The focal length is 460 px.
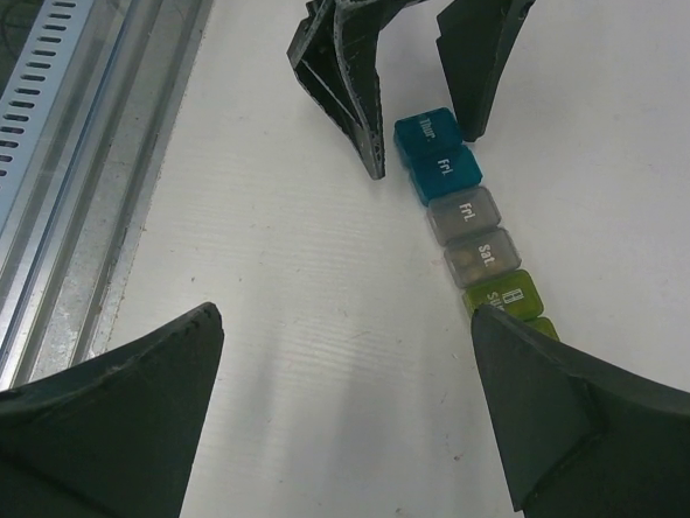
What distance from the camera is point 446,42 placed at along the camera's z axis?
26.8 cm

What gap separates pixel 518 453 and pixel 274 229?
0.213m

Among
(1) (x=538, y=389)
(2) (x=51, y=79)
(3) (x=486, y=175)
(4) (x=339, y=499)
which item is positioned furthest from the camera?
(2) (x=51, y=79)

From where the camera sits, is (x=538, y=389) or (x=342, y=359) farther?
(x=342, y=359)

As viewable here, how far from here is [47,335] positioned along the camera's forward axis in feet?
0.902

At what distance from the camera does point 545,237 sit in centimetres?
29.2

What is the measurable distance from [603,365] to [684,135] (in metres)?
0.308

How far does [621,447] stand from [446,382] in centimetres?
20.3

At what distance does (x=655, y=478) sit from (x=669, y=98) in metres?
0.357

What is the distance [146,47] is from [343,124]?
0.178m

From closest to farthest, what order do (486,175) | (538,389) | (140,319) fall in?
(538,389)
(140,319)
(486,175)

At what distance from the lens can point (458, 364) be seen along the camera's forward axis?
0.268m

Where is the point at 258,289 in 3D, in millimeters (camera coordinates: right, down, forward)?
(-53, 19, 281)

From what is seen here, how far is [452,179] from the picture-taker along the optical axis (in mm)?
279

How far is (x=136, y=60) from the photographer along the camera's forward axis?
1.089 feet

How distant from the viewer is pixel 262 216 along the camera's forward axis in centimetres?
29.5

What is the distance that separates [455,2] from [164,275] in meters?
0.234

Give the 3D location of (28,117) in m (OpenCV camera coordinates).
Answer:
(-0.220, -0.099, 0.317)

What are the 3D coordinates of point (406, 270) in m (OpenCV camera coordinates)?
(0.039, 0.007, 0.285)

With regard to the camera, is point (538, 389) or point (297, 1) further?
point (297, 1)

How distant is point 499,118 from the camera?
31.7cm

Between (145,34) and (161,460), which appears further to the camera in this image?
(145,34)

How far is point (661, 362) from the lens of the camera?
269 mm
